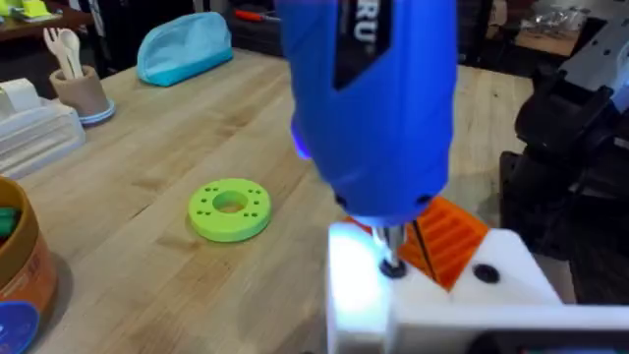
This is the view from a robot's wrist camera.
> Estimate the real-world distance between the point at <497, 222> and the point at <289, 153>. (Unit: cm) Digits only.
28
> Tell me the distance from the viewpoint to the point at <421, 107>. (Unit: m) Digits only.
0.09
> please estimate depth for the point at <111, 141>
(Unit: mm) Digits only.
504
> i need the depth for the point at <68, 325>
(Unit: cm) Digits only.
29
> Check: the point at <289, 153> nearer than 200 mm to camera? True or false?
false
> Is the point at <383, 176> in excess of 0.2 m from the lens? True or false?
false
